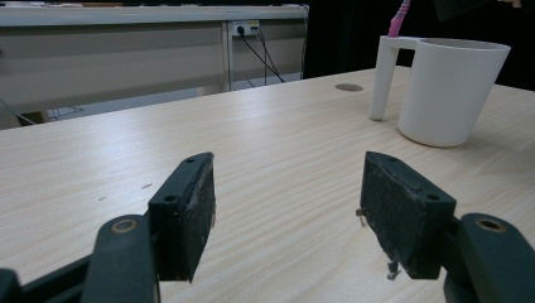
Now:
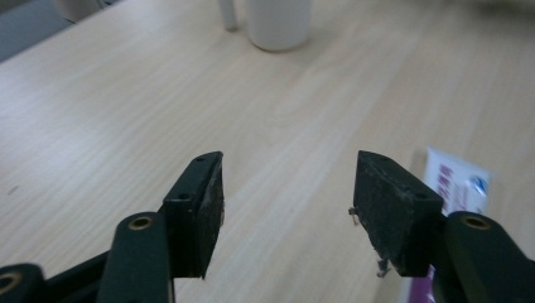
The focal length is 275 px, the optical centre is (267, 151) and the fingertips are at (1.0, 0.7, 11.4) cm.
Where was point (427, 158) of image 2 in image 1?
out of view
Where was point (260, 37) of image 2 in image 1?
[411, 127]
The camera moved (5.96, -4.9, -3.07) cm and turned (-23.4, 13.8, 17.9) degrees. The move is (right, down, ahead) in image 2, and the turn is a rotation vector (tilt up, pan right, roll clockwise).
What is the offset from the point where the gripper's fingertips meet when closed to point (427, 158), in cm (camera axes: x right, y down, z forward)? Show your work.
Same point in image 1: out of view, so can't triangulate
Depth by eye ≈ 21.6 cm
Right of the camera = (x − centre x) × depth / focal length = (427 − 267) × 21.6 / 275 = 12.6 cm
Down from the camera = (y − centre y) × depth / focal length = (158 − 151) × 21.6 / 275 = 0.5 cm
Offset = (right, down, depth) − fingertips = (12.6, 0.5, 21.6) − (1.0, 0.7, 11.4) = (11.6, -0.2, 10.2) cm
Between the fingers? no
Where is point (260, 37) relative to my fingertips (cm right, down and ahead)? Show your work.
Same point in image 1: (411, 127)
Lens distortion: small
Without the rotation = (411, 127) rotated by (23.4, -13.8, -17.9) degrees = (317, -26)
Disparity in y = -26 − 37 = -63 px
Pixels from centre = -26 − 151 = -177 px
Depth = (focal length × move down − pixels from centre × move ahead) / disparity = (275 × (-4.9) − (-177) × (-3.07)) / (-63) = (-1347.5 − 543.39) / (-63) = -1890.89 / (-63) = 30.0 cm
Right of the camera ≈ -0.7 cm
Down from the camera ≈ -12.6 cm
Offset = (right, down, depth) − fingertips = (-0.7, -12.6, 30.0) − (1.0, 0.7, 11.4) = (-1.7, -13.3, 18.6) cm
Between the fingers? no
